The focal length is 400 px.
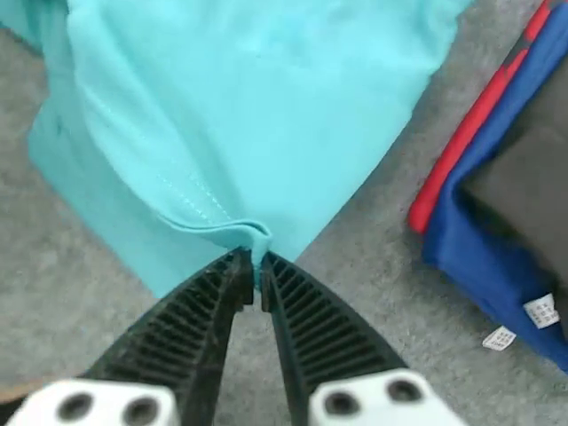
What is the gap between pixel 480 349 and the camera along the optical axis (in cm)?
24.2

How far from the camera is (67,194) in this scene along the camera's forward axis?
194 millimetres

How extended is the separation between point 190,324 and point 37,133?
142 millimetres

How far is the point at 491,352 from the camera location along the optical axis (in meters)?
0.244

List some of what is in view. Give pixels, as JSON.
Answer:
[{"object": "teal shirt", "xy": [256, 98]}]

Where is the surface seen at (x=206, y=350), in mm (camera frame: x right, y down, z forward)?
(-16, 32, 91)

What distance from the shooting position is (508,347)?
0.245 meters

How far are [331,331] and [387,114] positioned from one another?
113mm

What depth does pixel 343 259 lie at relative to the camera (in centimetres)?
21.9

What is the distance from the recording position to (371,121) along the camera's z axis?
0.577 ft

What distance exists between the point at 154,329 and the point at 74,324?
13.8 centimetres

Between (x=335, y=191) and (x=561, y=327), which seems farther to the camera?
(x=561, y=327)

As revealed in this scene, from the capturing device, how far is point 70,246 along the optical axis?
0.199 metres

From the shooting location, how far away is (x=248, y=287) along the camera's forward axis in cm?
12.9

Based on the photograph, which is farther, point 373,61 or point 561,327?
point 561,327

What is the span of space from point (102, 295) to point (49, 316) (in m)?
0.028

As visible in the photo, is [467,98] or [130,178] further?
[467,98]

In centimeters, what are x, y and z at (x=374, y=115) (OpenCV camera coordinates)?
(4.2, -4.1, 17.6)
